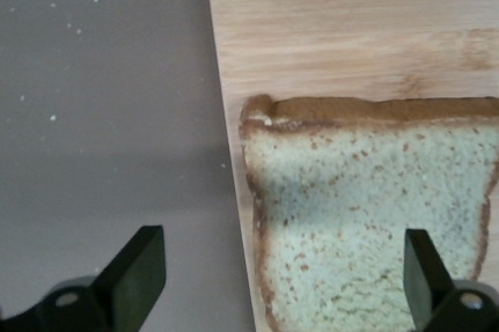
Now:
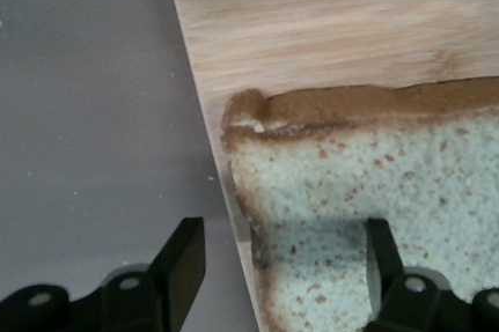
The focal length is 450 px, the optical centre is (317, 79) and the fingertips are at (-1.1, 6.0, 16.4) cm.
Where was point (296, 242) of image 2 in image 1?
[288, 216]
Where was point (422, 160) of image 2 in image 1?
[389, 157]
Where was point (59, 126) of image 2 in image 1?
[110, 114]
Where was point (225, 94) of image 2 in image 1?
[243, 96]
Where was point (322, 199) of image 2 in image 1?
[311, 182]
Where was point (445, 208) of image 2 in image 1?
[406, 198]
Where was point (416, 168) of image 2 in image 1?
[384, 163]
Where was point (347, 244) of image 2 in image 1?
[329, 222]
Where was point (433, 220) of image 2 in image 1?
[396, 207]
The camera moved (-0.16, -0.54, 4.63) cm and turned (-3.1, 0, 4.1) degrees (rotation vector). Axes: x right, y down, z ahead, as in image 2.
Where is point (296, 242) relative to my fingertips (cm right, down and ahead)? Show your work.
Same point in image 1: (288, 216)
Lens distortion: small
Corrected for the turn = (288, 216) rotated by (3.1, 0, -4.1) degrees = (297, 192)
Parallax in y = 192 - 242 = -50 px
Pixels from centre = 192 - 79 = 113 px
Depth = (focal length * move down - pixels from centre * move ahead) / parallax = (450 * (-0.54) - 113 * 4.63) / (-50) = (-243 - 523.19) / (-50) = -766.19 / (-50) = 15.3 cm
Right of the camera = (x - centre x) * depth / focal length = (296 - 317) * 15.3 / 450 = -0.7 cm
Down from the camera = (y - centre y) * depth / focal length = (242 - 79) * 15.3 / 450 = 5.5 cm
Offset = (right, down, depth) - fingertips = (-0.7, 5.5, 15.3) - (-1.1, 6.0, 16.4) = (0.4, -0.5, -1.1) cm
If I closed now, would that point be between the fingertips? yes
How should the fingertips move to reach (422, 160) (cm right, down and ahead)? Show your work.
Same point in image 1: (389, 157)
Lens distortion: small
Corrected for the turn = (389, 157) rotated by (3.1, 0, -4.1) degrees = (393, 127)
Parallax in y = 127 - 160 = -33 px
Pixels from centre = 127 - 79 = 48 px
Depth = (focal length * move down - pixels from centre * move ahead) / parallax = (450 * (-0.54) - 48 * 4.63) / (-33) = (-243 - 222.24) / (-33) = -465.24 / (-33) = 14.1 cm
Right of the camera = (x - centre x) * depth / focal length = (422 - 317) * 14.1 / 450 = 3.3 cm
Down from the camera = (y - centre y) * depth / focal length = (160 - 79) * 14.1 / 450 = 2.5 cm
Offset = (right, down, depth) - fingertips = (3.3, 2.5, 14.1) - (-1.1, 6.0, 16.4) = (4.4, -3.5, -2.3) cm
If I closed now, would that point be between the fingertips? no
